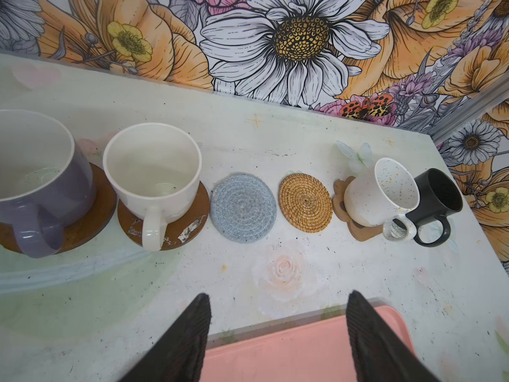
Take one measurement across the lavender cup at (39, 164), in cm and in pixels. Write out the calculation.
True size: about 12.4 cm
Edges: (39, 113), (39, 257)
Size in pixels = 257 - 113 = 144 px
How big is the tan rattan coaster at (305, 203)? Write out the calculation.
True size: about 10.4 cm
Edges: (305, 174), (305, 231)
Size in pixels = 231 - 174 = 57 px
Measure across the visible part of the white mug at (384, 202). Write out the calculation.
True size: about 11.0 cm
Edges: (372, 226), (404, 168)
Size in pixels = sqrt((404 - 372)^2 + (226 - 168)^2) = 66 px
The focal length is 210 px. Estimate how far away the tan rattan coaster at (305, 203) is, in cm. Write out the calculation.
Depth = focal length * true size / size in pixels = 210 * 10.4 / 57 = 38.3 cm
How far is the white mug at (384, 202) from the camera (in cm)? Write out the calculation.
Depth = focal length * true size / size in pixels = 210 * 11.0 / 66 = 35.0 cm
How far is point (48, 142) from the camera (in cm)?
22.2
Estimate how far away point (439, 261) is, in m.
0.443
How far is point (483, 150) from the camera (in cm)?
61.2
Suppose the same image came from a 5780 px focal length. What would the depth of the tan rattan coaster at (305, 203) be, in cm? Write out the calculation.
Depth = focal length * true size / size in pixels = 5780 * 10.4 / 57 = 1054.6 cm
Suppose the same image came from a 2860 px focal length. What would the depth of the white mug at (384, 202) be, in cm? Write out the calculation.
Depth = focal length * true size / size in pixels = 2860 * 11.0 / 66 = 476.7 cm
